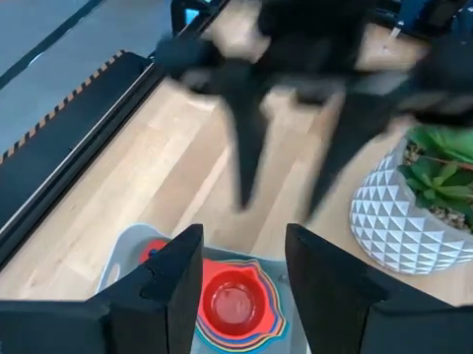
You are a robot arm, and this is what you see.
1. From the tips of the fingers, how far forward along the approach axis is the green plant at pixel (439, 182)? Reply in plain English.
Approx. 6.3 inches.
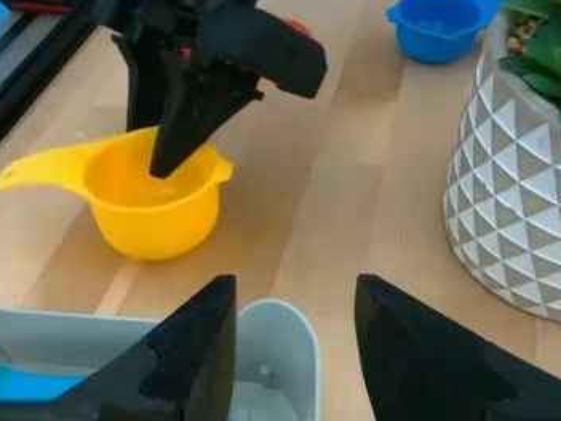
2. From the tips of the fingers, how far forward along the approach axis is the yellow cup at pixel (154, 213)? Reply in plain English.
Approx. 6.5 inches.
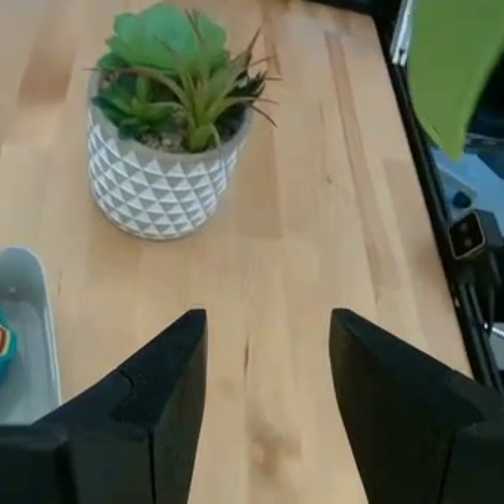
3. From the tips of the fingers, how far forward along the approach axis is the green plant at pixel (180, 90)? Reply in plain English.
Approx. 9.8 inches.
